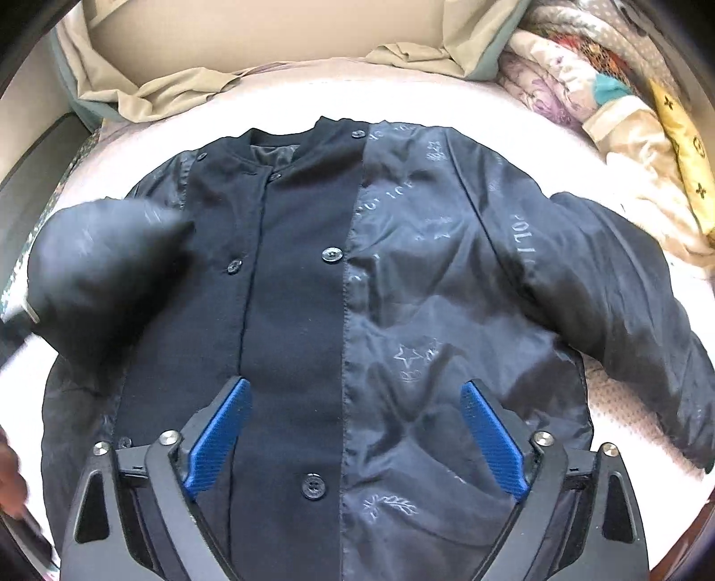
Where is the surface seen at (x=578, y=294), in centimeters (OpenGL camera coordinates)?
(13.9, 0.7, -12.9)

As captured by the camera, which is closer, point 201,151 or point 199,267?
point 199,267

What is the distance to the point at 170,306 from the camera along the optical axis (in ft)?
0.624

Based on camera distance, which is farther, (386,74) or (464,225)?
(386,74)

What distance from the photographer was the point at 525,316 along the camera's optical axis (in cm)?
15.3

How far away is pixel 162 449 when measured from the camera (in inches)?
2.38

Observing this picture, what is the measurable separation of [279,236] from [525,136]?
40.2 centimetres

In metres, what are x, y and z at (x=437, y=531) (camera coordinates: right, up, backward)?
(0.043, -0.115, -0.102)

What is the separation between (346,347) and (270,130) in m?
0.365

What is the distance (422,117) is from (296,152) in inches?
8.03

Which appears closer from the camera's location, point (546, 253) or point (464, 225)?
point (546, 253)

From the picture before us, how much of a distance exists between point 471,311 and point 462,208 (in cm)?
8.2

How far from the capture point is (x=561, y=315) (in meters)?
0.138

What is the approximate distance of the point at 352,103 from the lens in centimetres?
37.2

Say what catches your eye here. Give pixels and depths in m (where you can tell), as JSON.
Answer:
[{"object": "jacket", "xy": [402, 277], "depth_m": 0.179}, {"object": "bed cover", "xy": [626, 402]}, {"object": "crumpled beige sheet", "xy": [148, 90]}]

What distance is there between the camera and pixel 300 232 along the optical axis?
0.720 feet

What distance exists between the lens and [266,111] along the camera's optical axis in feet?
1.259

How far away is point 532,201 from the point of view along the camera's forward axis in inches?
7.03
